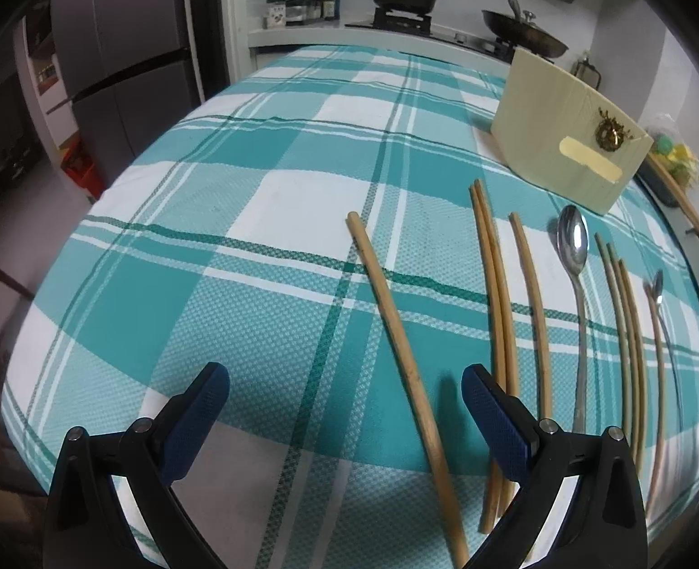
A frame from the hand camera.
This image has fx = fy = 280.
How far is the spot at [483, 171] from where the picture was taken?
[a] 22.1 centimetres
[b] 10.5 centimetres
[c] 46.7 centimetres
[a]

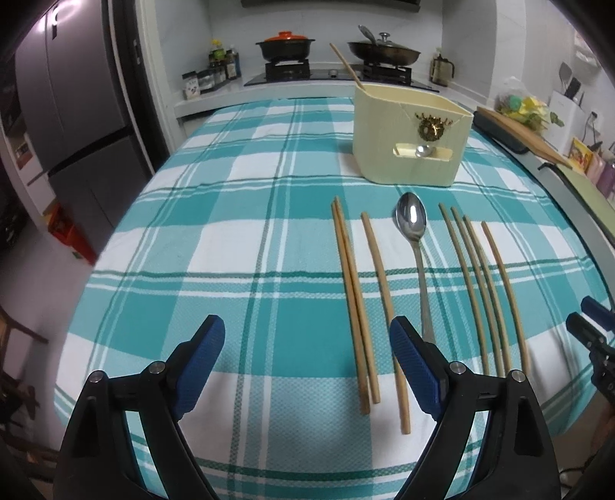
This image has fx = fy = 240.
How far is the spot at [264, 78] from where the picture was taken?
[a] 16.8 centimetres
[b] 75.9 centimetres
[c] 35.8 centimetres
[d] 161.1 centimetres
[b]

